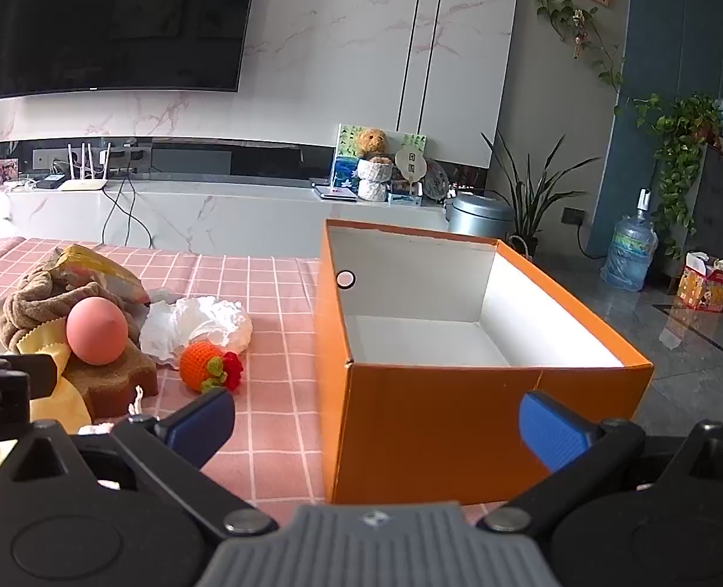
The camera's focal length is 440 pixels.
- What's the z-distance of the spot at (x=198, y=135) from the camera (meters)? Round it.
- 1.7m.
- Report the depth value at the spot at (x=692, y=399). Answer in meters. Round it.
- 1.2m.
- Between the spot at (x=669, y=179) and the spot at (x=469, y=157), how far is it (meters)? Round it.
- 1.3m.
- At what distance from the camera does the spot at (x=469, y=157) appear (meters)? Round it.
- 2.0m.
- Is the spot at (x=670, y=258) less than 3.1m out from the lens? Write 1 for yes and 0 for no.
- 1
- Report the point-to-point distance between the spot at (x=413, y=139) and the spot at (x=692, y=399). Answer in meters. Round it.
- 1.5m.
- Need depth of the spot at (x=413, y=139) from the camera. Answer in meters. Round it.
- 1.9m.
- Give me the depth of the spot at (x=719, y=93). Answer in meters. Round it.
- 2.1m.
